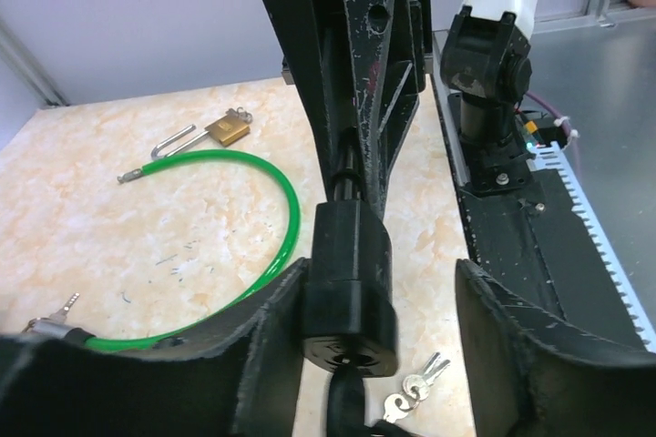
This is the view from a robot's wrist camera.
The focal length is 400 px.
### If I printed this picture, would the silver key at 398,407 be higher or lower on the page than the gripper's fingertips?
lower

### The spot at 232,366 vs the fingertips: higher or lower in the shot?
lower

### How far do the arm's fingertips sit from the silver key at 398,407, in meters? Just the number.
0.206

